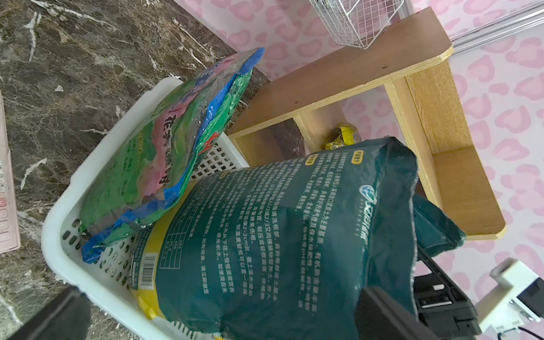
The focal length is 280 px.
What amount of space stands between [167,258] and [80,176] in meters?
0.12

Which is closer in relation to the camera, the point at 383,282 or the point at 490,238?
the point at 383,282

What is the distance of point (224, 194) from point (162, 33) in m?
0.37

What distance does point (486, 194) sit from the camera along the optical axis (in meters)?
0.63

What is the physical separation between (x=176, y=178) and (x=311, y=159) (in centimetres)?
13.4

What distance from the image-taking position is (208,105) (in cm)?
21.8

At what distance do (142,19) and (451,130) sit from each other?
0.70m

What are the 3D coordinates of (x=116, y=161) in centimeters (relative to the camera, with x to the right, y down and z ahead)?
(-15.5, -0.8, 26.1)

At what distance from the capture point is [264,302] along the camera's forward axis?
23.8 centimetres

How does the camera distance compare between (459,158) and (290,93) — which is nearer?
(290,93)

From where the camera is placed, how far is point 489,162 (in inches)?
32.11

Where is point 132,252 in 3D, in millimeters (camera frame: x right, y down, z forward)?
(-181, 99, 352)

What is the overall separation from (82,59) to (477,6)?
2.930 ft

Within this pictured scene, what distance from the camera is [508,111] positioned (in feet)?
2.66

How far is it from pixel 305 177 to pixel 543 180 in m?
0.75

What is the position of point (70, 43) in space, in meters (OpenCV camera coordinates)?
(-0.283, -0.165, 0.343)

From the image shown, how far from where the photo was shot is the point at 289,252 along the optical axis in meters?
0.23

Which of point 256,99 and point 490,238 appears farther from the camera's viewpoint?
point 256,99

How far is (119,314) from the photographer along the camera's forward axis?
0.811ft

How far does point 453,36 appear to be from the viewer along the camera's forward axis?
2.775 ft

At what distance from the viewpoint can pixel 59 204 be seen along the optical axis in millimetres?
220

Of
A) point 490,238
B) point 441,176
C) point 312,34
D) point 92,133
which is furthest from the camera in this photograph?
point 312,34

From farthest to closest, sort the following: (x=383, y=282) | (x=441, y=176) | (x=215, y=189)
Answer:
1. (x=441, y=176)
2. (x=215, y=189)
3. (x=383, y=282)
